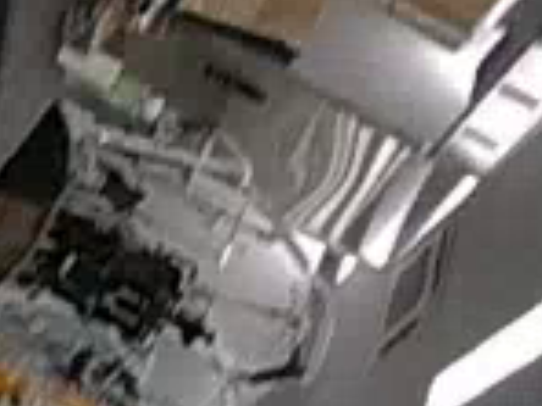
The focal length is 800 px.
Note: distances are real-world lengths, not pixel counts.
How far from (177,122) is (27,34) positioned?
243.9 centimetres

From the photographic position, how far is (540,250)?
4.083 m

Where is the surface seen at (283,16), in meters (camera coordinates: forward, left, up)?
(1.537, -0.021, 0.364)

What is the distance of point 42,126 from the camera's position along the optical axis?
5.858 feet

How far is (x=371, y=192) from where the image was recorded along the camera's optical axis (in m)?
5.055

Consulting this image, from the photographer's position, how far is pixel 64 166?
5.988 feet

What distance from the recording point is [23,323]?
4932mm

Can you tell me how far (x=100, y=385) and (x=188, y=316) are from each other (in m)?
1.157

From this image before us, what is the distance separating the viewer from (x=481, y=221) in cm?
491.6

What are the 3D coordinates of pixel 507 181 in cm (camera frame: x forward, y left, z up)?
(483.1, -132.2, 14.2)

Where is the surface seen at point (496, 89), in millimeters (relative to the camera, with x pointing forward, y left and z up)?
(4123, -1092, 575)

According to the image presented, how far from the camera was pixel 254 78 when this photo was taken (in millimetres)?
4531

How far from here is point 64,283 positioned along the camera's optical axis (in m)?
3.068

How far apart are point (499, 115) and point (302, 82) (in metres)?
1.049

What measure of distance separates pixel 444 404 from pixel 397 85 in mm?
1701

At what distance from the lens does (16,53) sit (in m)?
1.024
